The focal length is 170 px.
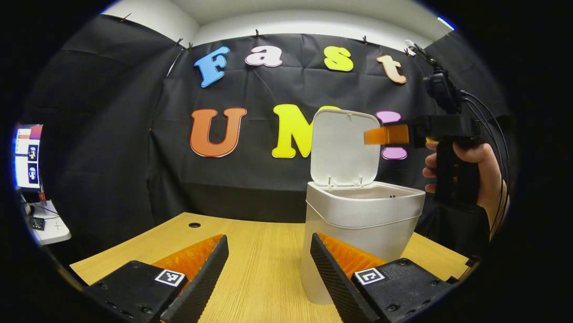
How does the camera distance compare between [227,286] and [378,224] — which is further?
[227,286]

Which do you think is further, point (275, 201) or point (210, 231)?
point (275, 201)

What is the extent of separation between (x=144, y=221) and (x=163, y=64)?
3.344 feet

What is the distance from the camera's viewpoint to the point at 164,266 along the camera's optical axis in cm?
6.3

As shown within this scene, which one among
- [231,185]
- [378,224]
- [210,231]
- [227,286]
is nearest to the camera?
[378,224]

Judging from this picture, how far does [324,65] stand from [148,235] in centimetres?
120.1

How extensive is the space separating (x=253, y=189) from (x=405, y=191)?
1.938 feet

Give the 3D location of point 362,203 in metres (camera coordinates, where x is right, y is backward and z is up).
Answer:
(0.096, -0.189, -0.058)

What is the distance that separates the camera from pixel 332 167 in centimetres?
37.2

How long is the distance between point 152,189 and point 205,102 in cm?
58.9

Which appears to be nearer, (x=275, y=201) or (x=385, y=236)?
(x=385, y=236)

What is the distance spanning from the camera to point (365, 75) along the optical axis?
2.559 feet

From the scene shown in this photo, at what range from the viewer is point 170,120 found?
694mm

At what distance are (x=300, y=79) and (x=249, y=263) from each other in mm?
916

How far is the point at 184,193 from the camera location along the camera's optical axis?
703mm

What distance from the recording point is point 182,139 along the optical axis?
71.5 cm

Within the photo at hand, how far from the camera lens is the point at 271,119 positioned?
0.765 m

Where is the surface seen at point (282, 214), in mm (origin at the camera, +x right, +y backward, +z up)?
(-16, -719, -269)

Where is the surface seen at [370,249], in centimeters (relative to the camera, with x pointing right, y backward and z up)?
(13.1, -19.9, -14.8)

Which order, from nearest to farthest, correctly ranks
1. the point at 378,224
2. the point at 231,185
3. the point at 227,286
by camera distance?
the point at 378,224, the point at 227,286, the point at 231,185

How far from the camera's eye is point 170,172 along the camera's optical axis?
0.690 metres

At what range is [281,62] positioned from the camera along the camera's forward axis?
0.788 metres

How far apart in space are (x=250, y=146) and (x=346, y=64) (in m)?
0.770
